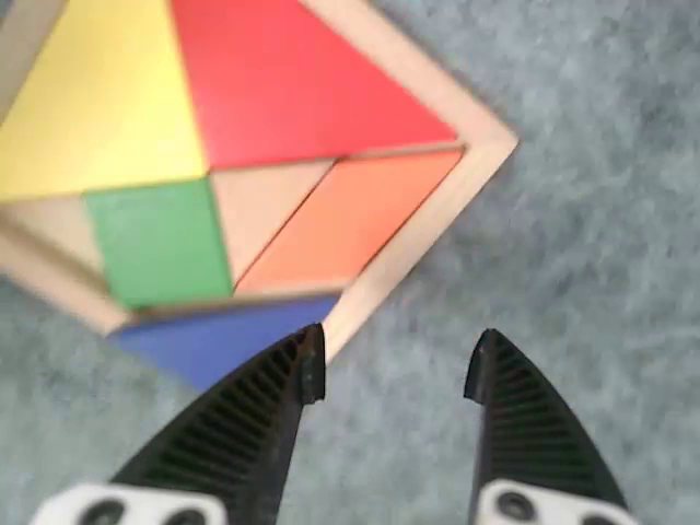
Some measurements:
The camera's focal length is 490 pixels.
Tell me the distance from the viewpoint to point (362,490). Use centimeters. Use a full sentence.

The depth of point (362,490) is 18.8 centimeters.

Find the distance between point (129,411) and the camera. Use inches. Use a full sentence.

The camera is separated from point (129,411) by 6.8 inches.

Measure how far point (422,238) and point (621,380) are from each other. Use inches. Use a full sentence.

The real-world distance between point (422,238) and point (621,380) is approximately 3.6 inches.

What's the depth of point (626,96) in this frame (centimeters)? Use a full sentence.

From the viewpoint of this photo, point (626,96) is 14.3 centimeters away.

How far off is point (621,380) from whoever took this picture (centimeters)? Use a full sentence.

Point (621,380) appears at a camera distance of 17.5 centimeters.

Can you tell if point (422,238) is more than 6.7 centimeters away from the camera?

Yes

